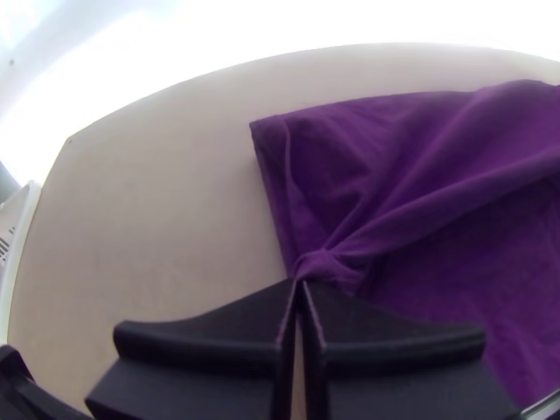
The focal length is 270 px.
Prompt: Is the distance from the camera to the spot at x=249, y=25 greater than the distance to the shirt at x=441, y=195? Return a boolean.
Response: True

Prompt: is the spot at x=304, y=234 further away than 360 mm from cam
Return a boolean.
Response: False

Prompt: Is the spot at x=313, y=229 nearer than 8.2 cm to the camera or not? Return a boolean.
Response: False

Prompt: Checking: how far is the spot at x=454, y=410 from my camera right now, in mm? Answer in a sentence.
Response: Measured from the camera, the spot at x=454, y=410 is 26 mm away.

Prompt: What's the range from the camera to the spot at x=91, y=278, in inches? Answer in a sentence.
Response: The spot at x=91, y=278 lies at roughly 6.2 in from the camera.

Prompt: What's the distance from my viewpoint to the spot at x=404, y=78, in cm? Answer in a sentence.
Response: The estimated depth of the spot at x=404, y=78 from the camera is 24.9 cm.

